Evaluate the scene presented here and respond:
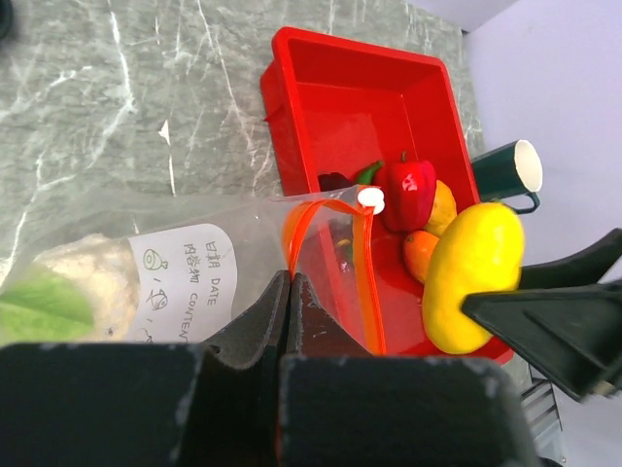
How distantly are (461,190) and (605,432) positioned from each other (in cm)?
51.2

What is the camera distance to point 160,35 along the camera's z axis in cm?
39.5

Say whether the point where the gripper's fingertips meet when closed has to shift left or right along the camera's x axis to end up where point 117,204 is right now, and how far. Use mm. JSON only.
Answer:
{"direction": "left", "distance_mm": 169}

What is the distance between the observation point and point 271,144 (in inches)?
17.74

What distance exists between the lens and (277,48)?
38.2cm

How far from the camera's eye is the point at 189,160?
38.9 centimetres

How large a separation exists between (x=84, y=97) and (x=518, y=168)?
553mm

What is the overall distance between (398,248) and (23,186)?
16.83 inches

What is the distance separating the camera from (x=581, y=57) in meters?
0.629

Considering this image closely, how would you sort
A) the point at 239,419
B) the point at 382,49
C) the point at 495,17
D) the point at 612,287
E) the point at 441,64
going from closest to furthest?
the point at 239,419, the point at 612,287, the point at 382,49, the point at 441,64, the point at 495,17

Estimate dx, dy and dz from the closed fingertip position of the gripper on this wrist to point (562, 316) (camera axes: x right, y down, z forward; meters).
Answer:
(0.153, 0.029, 0.070)

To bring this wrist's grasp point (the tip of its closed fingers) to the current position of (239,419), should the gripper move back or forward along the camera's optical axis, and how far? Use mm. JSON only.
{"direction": "back", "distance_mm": 94}

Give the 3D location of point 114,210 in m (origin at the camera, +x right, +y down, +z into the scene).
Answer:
(-0.176, -0.023, 0.341)

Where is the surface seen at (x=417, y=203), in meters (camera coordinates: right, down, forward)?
(0.136, -0.041, 0.482)

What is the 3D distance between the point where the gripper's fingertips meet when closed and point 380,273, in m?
0.374

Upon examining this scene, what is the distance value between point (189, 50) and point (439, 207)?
0.365 m

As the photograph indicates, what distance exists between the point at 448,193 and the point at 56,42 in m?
0.479

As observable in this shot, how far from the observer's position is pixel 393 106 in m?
0.581

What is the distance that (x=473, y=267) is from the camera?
239 mm

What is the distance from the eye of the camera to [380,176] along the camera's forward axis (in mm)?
496

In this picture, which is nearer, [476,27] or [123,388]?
[123,388]

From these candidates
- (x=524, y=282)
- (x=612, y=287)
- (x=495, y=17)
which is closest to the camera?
(x=612, y=287)

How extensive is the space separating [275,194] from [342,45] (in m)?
0.187

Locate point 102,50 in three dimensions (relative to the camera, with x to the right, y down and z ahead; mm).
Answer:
(-198, -177, 359)

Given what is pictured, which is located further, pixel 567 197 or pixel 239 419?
pixel 567 197

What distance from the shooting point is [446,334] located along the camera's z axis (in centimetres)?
26.3

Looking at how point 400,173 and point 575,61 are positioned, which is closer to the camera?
point 400,173
